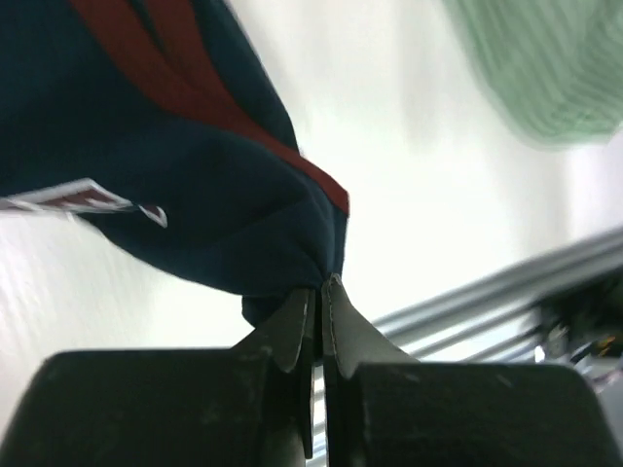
the spot at pixel <339, 289> distance from lens:
12 centimetres
far object the spot at pixel <6, 150> vs the spot at pixel <319, 153>:
The spot at pixel <319, 153>
greater camera distance (the spot at pixel <484, 257>, the spot at pixel <181, 156>):
The spot at pixel <484, 257>
